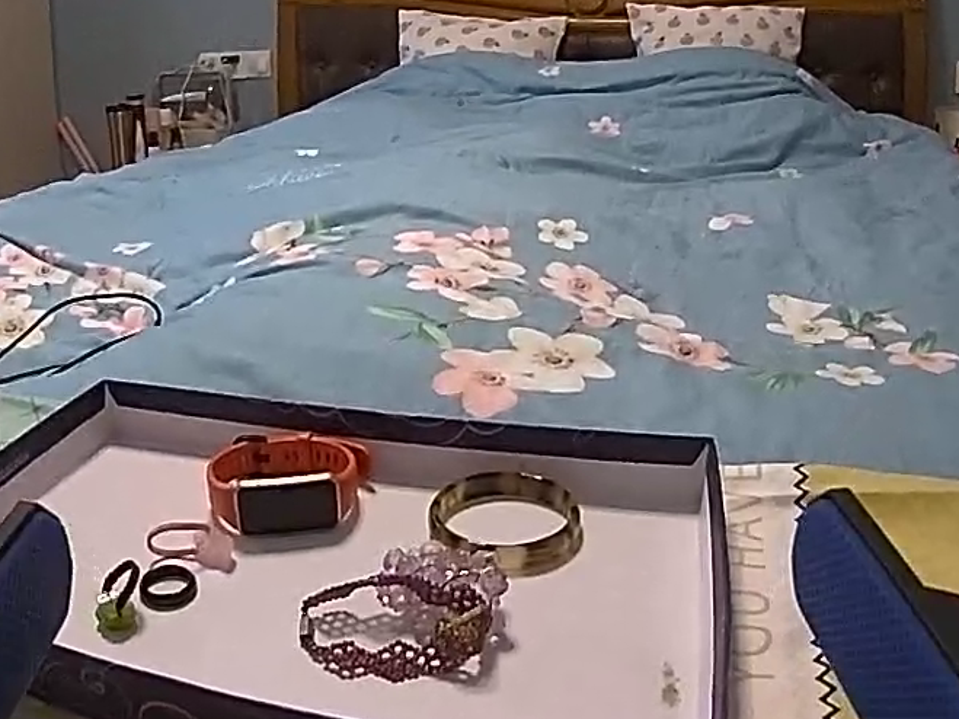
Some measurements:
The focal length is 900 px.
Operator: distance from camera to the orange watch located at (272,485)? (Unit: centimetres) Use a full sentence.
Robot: Relative to the camera, the orange watch located at (272,485) sits at a depth of 34.4 centimetres.
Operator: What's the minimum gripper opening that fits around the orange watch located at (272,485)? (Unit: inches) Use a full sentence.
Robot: In reality, the orange watch located at (272,485) is 2.5 inches wide.
